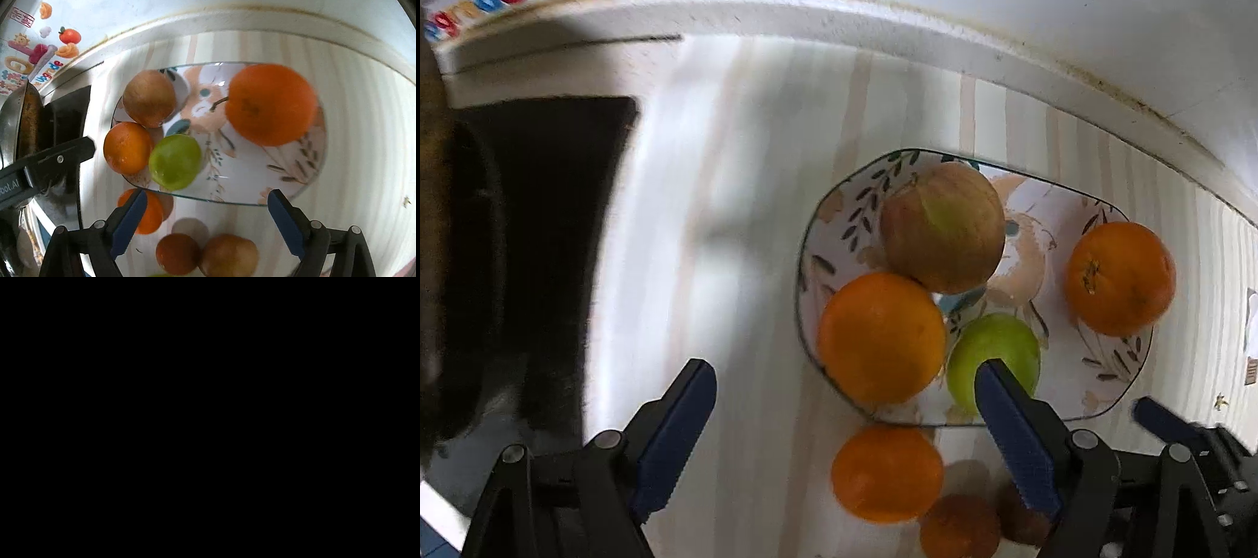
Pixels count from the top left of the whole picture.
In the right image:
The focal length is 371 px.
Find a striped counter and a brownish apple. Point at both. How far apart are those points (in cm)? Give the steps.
Striped counter: at (732, 212), depth ≈ 21.4 cm
Brownish apple: at (941, 228), depth ≈ 16.2 cm
Gap in the image plane ≈ 11.1 cm
Depth gap = 21.4 - 16.2 = 5.2 cm
Distance = √(gap in the image plane² + depth gap²) = √(11.1² + 5.2²) = 12.3 cm
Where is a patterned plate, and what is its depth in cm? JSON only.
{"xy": [1108, 382], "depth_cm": 21.5}
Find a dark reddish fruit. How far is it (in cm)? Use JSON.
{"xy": [959, 531], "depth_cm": 16.4}
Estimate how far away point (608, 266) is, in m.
0.200
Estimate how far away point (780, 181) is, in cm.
22.0
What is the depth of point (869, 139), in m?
0.230
